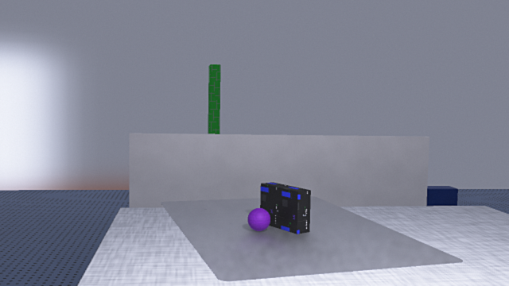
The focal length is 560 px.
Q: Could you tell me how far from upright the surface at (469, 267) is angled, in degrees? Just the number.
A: 90
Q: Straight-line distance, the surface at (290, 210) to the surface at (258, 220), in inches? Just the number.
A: 2
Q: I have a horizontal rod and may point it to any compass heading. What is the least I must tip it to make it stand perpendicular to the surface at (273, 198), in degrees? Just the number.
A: 0
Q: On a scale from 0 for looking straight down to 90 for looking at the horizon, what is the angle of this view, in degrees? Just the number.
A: 85
